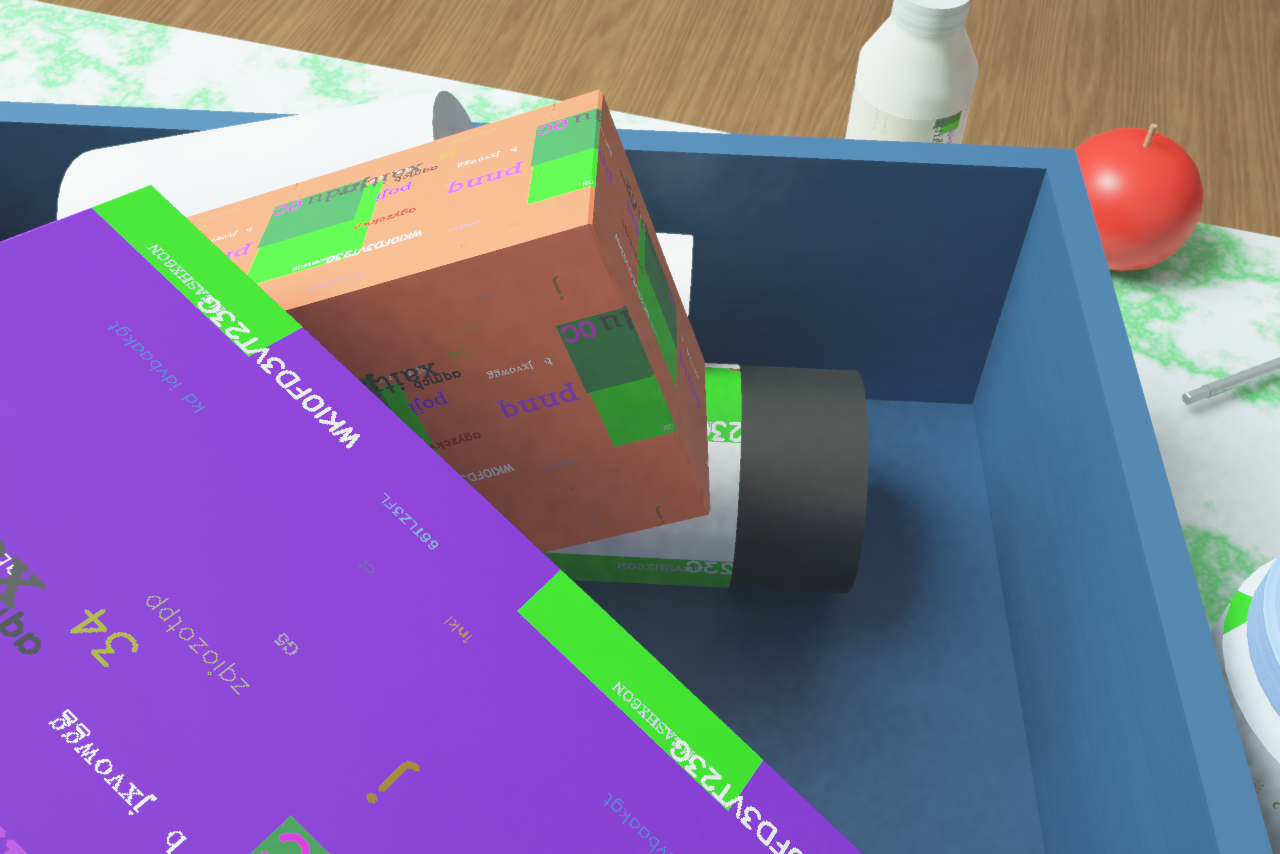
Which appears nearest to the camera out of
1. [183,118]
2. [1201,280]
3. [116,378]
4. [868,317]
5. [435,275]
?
[116,378]

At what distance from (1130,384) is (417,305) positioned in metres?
0.204

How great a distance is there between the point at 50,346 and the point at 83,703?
7.0cm

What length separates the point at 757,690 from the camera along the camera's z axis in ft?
1.426

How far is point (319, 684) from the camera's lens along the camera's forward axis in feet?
0.710

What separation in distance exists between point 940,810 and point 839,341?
0.584ft

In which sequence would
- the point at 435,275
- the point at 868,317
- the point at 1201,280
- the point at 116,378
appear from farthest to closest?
the point at 1201,280 → the point at 868,317 → the point at 435,275 → the point at 116,378

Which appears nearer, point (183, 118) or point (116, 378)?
point (116, 378)

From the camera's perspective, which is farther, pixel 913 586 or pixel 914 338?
pixel 914 338

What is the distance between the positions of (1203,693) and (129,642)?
9.27 inches

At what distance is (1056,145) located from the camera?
1.671m

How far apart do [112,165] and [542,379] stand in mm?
171

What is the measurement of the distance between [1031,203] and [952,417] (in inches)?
4.04

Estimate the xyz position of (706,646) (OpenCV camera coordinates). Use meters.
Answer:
(0.023, 0.075, 0.445)

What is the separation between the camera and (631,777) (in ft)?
0.768

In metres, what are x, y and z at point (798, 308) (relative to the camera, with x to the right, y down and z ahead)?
(0.059, -0.044, 0.486)

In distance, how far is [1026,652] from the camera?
429 mm

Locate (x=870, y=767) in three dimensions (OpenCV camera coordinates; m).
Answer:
(0.074, 0.109, 0.417)

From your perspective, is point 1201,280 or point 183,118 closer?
point 183,118

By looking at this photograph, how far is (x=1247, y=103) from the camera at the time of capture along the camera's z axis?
1740 mm

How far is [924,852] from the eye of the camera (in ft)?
1.309

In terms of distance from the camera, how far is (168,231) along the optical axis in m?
0.262

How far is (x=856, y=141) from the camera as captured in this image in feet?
1.445
